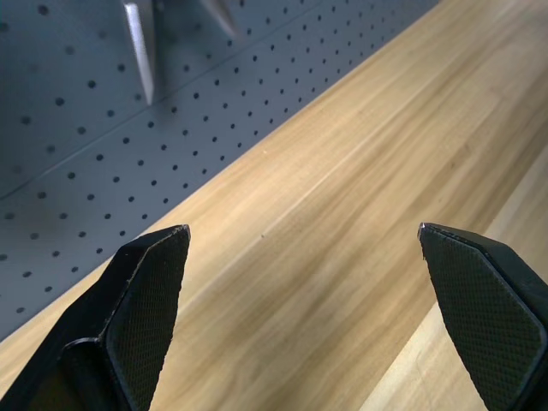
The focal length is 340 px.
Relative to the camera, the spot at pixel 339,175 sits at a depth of 320 mm.
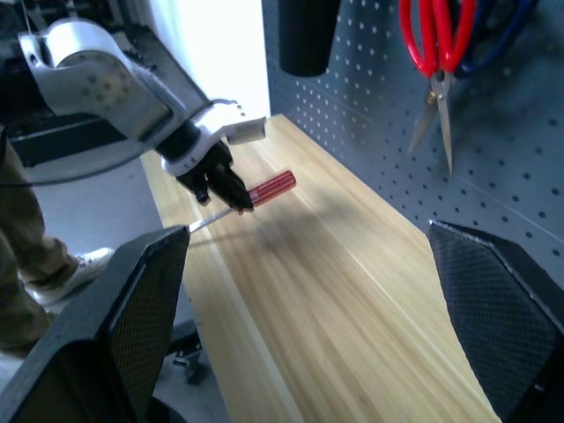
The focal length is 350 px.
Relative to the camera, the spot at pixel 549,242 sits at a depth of 284 mm.
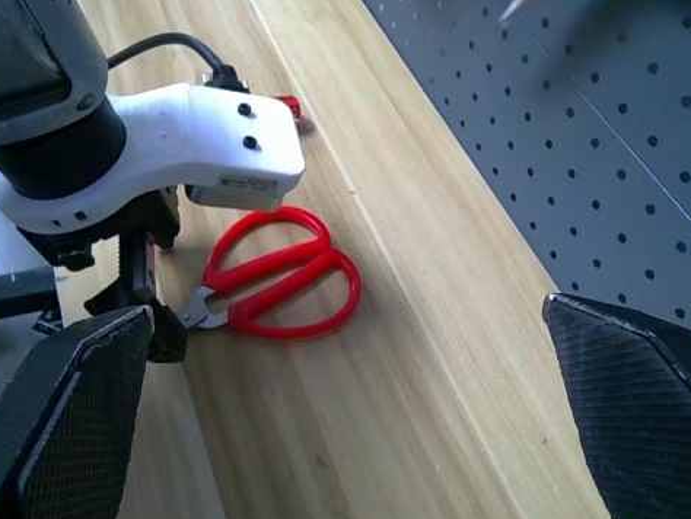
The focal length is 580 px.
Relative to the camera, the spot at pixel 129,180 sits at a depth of 208 mm.
